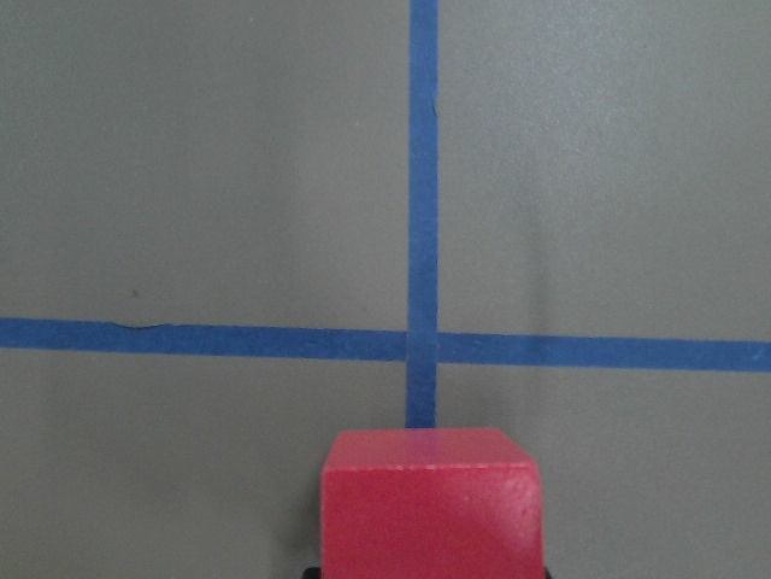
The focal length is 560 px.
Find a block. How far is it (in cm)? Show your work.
Location: (440, 503)
Opposite edges: (322, 503), (541, 503)
Span in pixels = 541 − 322 = 219 px
Real span ≈ 5.0 cm
Distance = focal length × real span / span in pixels = 560 × 5.0 / 219 = 12.8 cm
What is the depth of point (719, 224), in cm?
18.8
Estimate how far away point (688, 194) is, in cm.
18.9
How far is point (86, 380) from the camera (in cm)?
18.6
